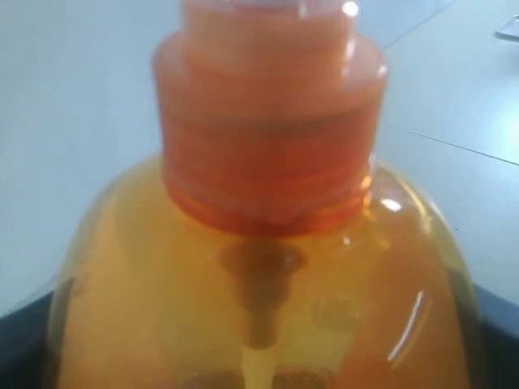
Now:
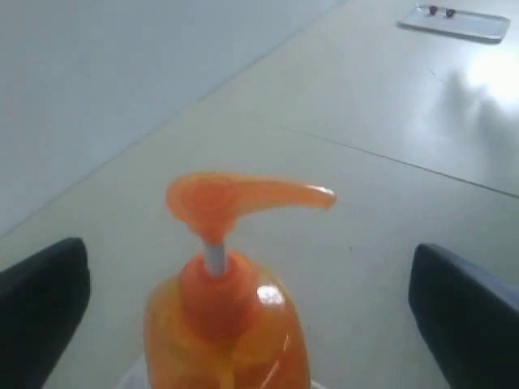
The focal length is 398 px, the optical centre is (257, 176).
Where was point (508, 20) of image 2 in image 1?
out of view
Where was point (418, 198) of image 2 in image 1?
[510, 204]
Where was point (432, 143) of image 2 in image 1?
out of view
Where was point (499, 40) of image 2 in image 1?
out of view
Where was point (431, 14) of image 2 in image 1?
out of view
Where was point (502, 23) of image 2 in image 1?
out of view
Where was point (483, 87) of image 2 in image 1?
out of view
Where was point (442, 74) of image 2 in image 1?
out of view
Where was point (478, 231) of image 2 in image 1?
out of view
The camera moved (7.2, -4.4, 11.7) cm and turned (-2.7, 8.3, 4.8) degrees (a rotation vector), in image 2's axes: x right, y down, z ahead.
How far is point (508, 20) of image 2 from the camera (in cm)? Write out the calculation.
In image 1: out of view, so can't triangulate
Depth by eye ~ 97.4 cm
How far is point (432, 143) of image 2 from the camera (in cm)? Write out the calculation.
In image 1: out of view, so can't triangulate
Depth by eye ~ 61.7 cm
